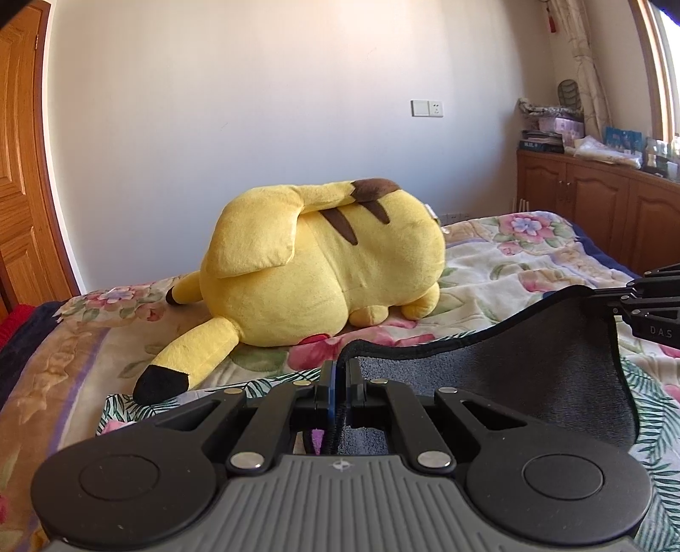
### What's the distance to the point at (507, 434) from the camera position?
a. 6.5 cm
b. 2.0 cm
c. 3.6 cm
a

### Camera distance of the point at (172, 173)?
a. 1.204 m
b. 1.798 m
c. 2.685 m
a

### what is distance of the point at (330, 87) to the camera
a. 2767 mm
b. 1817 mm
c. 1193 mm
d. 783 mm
c

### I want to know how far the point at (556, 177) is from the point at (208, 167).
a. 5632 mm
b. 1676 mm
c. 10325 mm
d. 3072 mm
b

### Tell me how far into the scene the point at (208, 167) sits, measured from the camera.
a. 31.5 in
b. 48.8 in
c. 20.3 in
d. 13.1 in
b

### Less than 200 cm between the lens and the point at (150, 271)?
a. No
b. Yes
b

